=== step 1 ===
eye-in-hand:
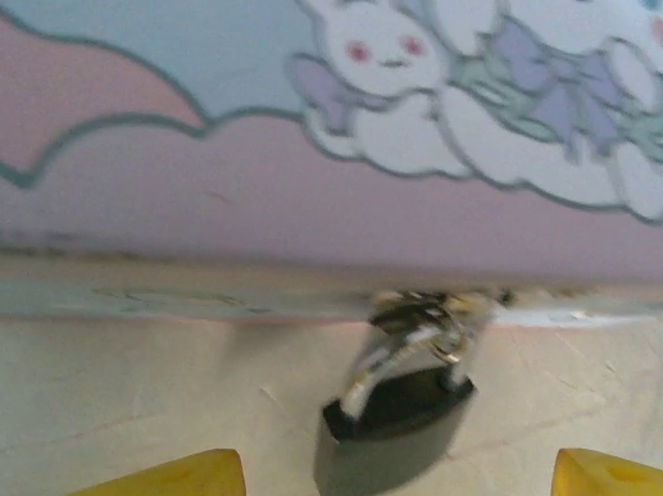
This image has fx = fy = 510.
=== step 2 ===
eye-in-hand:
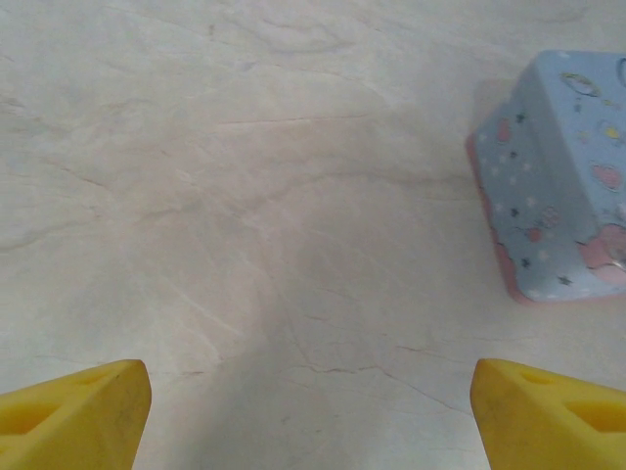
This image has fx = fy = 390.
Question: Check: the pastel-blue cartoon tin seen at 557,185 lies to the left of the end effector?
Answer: No

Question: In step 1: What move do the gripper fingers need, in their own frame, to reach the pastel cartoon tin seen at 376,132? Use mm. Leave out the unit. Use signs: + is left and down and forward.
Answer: (3, -64, -16)

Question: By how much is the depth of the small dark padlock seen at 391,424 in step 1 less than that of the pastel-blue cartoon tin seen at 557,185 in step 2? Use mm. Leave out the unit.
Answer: 102

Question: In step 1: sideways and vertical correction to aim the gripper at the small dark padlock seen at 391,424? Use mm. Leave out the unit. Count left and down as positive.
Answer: (1, -10)

